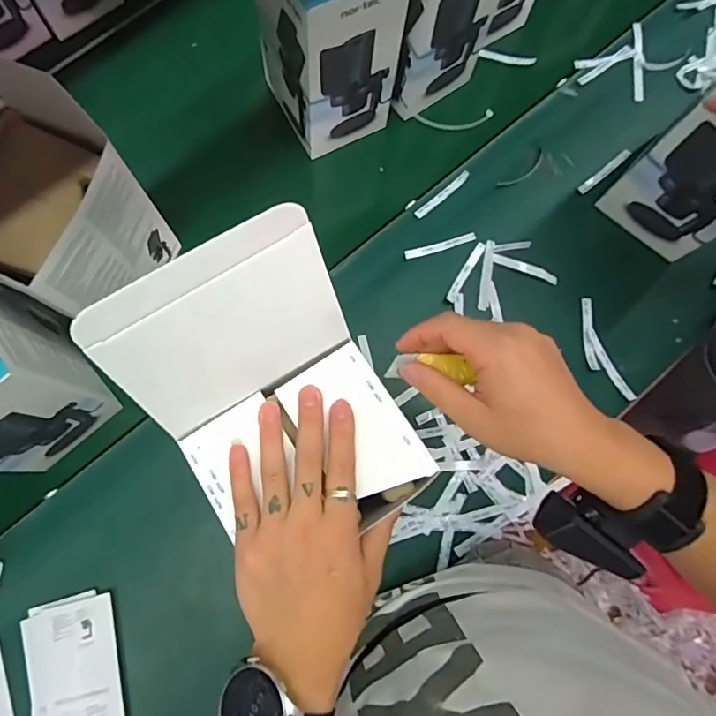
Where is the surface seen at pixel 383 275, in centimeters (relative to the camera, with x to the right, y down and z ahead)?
(2.9, -10.3, 63.7)

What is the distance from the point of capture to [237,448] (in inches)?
13.93

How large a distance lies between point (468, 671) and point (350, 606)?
9.1 cm

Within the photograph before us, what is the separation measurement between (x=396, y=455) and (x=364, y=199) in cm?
55.0

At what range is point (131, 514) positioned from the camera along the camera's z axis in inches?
22.08

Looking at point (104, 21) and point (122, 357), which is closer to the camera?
point (122, 357)

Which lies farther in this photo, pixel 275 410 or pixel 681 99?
pixel 681 99

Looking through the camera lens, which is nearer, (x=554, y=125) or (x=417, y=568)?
(x=417, y=568)

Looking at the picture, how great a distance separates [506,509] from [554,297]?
0.845ft

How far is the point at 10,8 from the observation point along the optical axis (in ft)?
2.001

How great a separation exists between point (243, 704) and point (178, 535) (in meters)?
0.301

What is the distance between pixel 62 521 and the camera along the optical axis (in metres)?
0.552

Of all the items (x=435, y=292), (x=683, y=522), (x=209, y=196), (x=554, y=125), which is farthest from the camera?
(x=209, y=196)

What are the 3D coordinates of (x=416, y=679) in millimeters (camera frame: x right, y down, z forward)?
(35, 208, 353)

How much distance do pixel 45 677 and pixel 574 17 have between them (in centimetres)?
116.3

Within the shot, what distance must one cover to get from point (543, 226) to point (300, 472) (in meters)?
0.479

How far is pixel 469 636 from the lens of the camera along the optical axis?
37.8 cm

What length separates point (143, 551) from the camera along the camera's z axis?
0.556 m

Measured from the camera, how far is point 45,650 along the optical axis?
51.9cm

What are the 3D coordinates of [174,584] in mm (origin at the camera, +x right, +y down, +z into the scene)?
(-204, 249, 559)

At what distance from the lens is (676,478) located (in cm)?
32.7

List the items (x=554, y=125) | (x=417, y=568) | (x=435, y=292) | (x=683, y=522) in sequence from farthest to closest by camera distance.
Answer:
(x=554, y=125) > (x=435, y=292) > (x=417, y=568) > (x=683, y=522)

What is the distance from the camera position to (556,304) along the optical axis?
0.645 m
